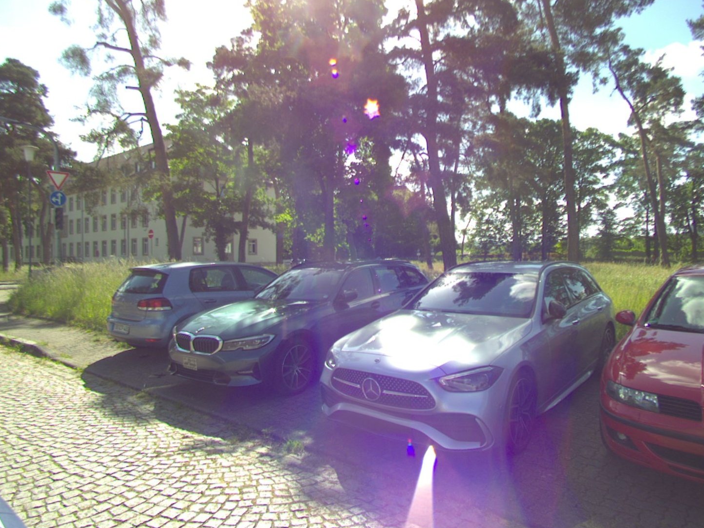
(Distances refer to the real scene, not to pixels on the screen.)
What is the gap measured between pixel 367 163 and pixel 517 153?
1452cm

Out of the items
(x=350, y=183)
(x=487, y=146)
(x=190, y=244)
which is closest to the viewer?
(x=487, y=146)

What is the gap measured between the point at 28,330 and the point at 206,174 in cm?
2344

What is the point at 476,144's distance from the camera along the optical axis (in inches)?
516

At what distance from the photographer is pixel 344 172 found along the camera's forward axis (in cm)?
1109

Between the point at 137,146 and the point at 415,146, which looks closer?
the point at 415,146

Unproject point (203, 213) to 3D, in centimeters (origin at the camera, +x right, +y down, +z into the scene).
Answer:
(-985, -332, 3291)

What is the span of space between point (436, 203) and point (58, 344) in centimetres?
967

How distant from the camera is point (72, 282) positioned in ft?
41.8

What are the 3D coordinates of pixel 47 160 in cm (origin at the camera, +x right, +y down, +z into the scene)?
(-2263, -750, 3686)

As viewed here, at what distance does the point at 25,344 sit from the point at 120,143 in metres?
16.9

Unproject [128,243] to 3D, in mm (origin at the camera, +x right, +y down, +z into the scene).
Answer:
(-29140, -2661, 64886)

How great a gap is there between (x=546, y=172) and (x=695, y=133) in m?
13.3

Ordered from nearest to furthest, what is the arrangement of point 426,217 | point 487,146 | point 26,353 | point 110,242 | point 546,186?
point 26,353, point 487,146, point 426,217, point 546,186, point 110,242

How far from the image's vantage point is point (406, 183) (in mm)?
11370

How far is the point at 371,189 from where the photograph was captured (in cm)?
2567

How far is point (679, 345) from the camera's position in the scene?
611 cm

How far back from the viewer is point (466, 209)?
14800 mm

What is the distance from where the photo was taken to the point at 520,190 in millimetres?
47025

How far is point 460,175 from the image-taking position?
14.8 m

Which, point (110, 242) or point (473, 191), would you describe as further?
point (110, 242)

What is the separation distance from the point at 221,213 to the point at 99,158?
426 inches

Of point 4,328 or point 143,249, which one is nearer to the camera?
point 4,328
